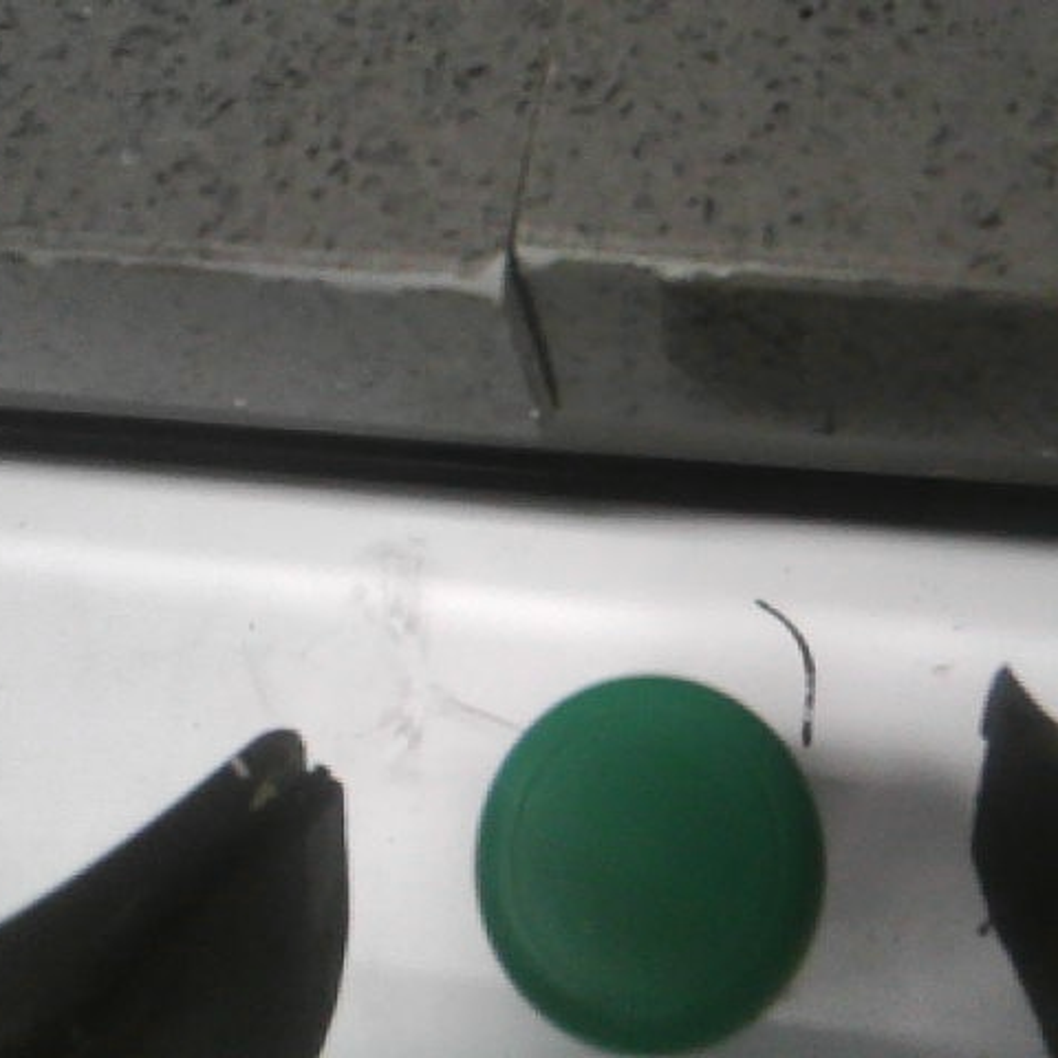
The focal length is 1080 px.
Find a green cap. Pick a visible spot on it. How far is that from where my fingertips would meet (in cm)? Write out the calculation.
Where the fingertips would meet: at (657, 801), depth ≈ 11.7 cm
Green cap: at (653, 862), depth ≈ 11.8 cm
Ahead = object depth - fingertip depth = 11.8 - 11.7 = 0.1 cm
Right of the fingertips ≈ 0.0 cm
Down from the fingertips ≈ 0.7 cm
Distance = √(ahead² + right² + down²) = √(0.1² + 0.0² + 0.7²) = 0.7 cm
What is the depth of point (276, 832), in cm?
9.9
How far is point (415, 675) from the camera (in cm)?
20.4
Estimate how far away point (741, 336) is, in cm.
13.4
